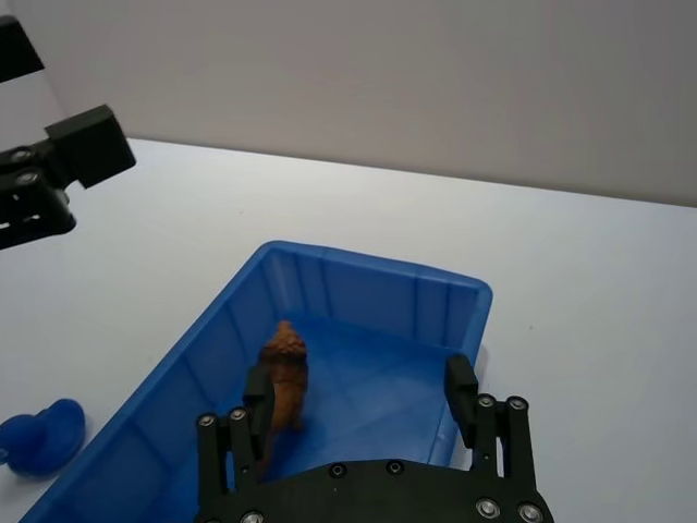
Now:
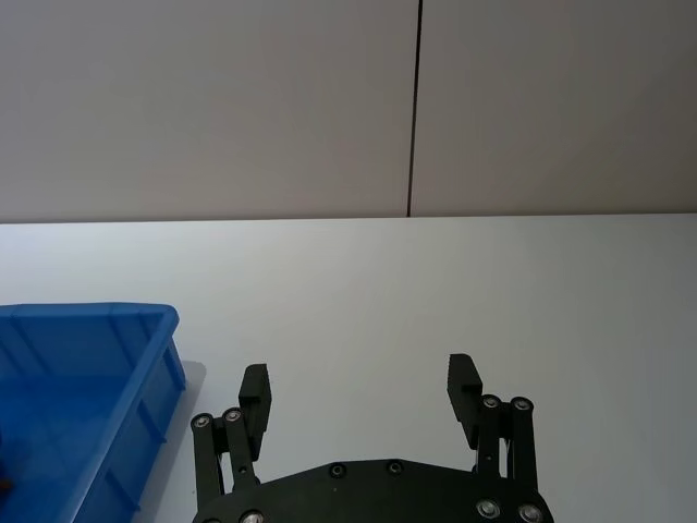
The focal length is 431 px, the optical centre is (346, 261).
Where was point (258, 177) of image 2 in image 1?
[543, 137]
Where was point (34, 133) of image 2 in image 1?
[318, 70]
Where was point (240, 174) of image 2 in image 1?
[521, 132]
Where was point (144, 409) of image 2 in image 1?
hidden
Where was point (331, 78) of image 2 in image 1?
out of view
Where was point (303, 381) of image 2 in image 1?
[613, 401]
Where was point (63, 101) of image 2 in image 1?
[355, 38]
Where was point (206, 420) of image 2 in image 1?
on the gripper
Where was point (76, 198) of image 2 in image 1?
[339, 139]
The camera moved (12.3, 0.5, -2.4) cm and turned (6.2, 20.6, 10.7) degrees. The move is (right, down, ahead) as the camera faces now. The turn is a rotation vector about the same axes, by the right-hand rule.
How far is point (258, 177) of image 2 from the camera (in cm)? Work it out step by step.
Match in image 1: (543, 137)
Lens distortion: small
With the camera's turn undone = (543, 137) rotated by (-6.2, -20.6, -10.7) degrees = (355, 177)
Shift in x = 355 - 258 = 97 px
Pixels from centre = 355 - 346 = 9 px
Depth = (focal length * move right - pixels from centre * move ahead) / shift = (431 * 12.3 - 9 * (-2.4)) / 97 = (5301.3 - (-21.6)) / 97 = 5322.9 / 97 = 54.9 cm
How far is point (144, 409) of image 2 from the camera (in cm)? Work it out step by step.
Match in image 1: hidden, so can't triangulate
Depth ~ 27.7 cm
